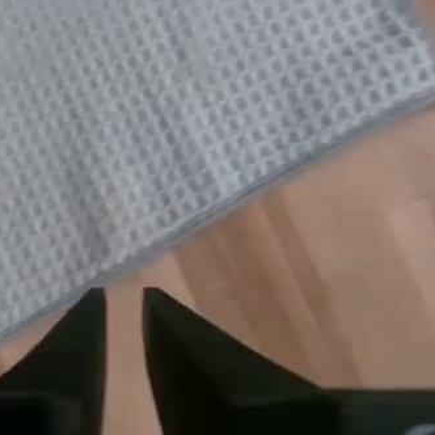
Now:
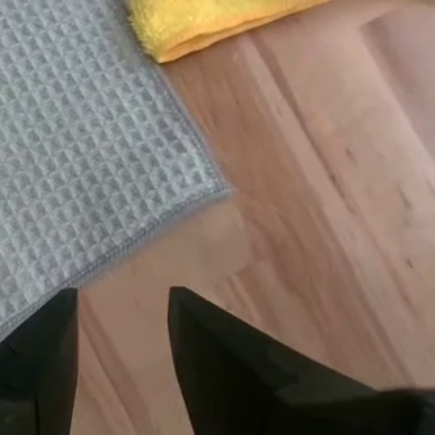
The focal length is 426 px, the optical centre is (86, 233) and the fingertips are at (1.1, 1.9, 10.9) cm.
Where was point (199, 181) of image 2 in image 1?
[424, 79]
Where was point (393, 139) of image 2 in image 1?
out of view
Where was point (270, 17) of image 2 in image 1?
out of view
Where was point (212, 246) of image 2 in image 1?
[432, 152]
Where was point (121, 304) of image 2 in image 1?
[322, 206]
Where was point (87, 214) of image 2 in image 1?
[291, 110]
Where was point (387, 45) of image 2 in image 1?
out of view
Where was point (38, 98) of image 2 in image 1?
out of view
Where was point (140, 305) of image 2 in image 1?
[344, 212]
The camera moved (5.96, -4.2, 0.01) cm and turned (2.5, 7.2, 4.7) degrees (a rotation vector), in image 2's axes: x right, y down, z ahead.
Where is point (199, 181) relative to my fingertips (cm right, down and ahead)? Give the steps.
In image 1: (424, 79)
Lens distortion: small
With the camera's turn undone = (424, 79) rotated by (-2.5, -7.2, -4.7) degrees = (329, 89)
Shift in x = 329 - 199 = 130 px
Pixels from centre = 329 - 86 = 243 px
Depth = (focal length * move right - pixels from centre * move ahead) / shift = (426 * 5.96 - 243 * 0.01) / 130 = (2538.96 - 2.43) / 130 = 2536.53 / 130 = 19.5 cm
Right of the camera = (x - centre x) * depth / focal length = (199 - 86) * 19.5 / 426 = 5.2 cm
Down from the camera = (y - centre y) * depth / focal length = (181 - 233) * 19.5 / 426 = -2.4 cm
Offset = (right, down, depth) - fingertips = (5.2, -2.4, 19.5) - (1.1, 1.9, 10.9) = (4.1, -4.3, 8.6) cm
If I closed now, would that point be between the fingertips? no
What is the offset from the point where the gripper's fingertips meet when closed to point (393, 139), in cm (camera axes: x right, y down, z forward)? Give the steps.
In image 1: out of view, so can't triangulate
Depth by eye: about 19.4 cm
Right of the camera: about 14.1 cm
Down from the camera: about -4.4 cm
Offset = (right, down, depth) - fingertips = (14.1, -4.4, 19.4) - (1.1, 1.9, 10.9) = (13.0, -6.3, 8.5) cm
If I closed now, would that point be between the fingertips? no
